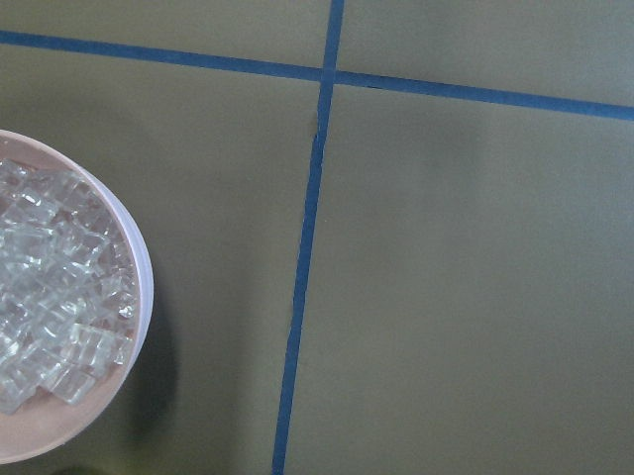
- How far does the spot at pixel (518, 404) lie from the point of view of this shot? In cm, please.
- 36.3 centimetres.
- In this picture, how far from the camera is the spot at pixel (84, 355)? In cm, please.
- 31.0 centimetres.
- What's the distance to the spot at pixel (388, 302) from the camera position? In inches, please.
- 14.2 inches.
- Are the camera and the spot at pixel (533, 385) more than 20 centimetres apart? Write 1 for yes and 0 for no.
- 1
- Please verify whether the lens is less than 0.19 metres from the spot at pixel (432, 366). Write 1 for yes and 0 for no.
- 0
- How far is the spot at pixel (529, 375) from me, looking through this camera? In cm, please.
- 36.2 centimetres.
